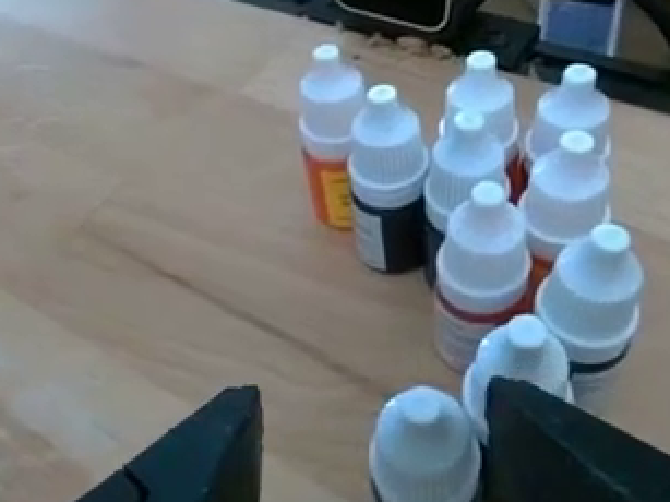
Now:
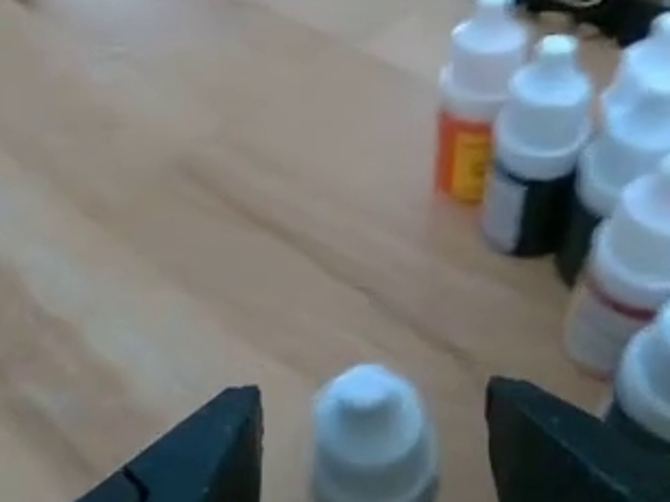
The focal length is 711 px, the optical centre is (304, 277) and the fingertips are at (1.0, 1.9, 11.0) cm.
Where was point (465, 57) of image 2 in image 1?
[314, 107]
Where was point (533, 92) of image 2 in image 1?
[368, 137]
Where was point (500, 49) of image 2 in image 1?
[341, 97]
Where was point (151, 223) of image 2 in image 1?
[63, 287]
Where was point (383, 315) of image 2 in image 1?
[281, 345]
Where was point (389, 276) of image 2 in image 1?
[281, 307]
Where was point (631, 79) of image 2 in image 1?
[453, 112]
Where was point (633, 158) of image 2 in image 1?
[457, 185]
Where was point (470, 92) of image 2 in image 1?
[323, 137]
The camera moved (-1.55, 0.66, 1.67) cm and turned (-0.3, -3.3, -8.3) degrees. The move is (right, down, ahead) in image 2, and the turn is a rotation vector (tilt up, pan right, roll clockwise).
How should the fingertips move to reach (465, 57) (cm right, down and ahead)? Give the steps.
In image 1: (314, 107)
Lens distortion: small
With the camera's turn undone = (314, 107) rotated by (0.3, 3.3, 8.3) degrees = (380, 109)
Disparity in x = 380 - 465 = -85 px
Pixels from centre = 380 - 304 = 76 px
Depth = (focal length * move right - pixels from centre * move ahead) / disparity = (711 * (-1.55) - 76 * 1.67) / (-85) = (-1102.05 - 126.92) / (-85) = -1228.97 / (-85) = 14.5 cm
Right of the camera = (x - centre x) * depth / focal length = (465 - 304) * 14.5 / 711 = 3.3 cm
Down from the camera = (y - centre y) * depth / focal length = (57 - 277) * 14.5 / 711 = -4.5 cm
From the fingertips = (right, down, depth) - fingertips = (3.3, -4.5, 14.5) - (1.0, 1.9, 11.0) = (2.3, -6.4, 3.5) cm
Between the fingers? no
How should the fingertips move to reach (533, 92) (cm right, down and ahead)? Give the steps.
In image 1: (368, 137)
Lens distortion: small
With the camera's turn undone = (368, 137) rotated by (0.3, 3.3, 8.3) degrees = (430, 146)
Disparity in x = 430 - 533 = -103 px
Pixels from centre = 430 - 304 = 126 px
Depth = (focal length * move right - pixels from centre * move ahead) / disparity = (711 * (-1.55) - 126 * 1.67) / (-103) = (-1102.05 - 210.42) / (-103) = -1312.47 / (-103) = 12.7 cm
Right of the camera = (x - centre x) * depth / focal length = (533 - 304) * 12.7 / 711 = 4.1 cm
Down from the camera = (y - centre y) * depth / focal length = (92 - 277) * 12.7 / 711 = -3.3 cm
From the fingertips = (right, down, depth) - fingertips = (4.1, -3.3, 12.7) - (1.0, 1.9, 11.0) = (3.1, -5.2, 1.7) cm
Between the fingers? no
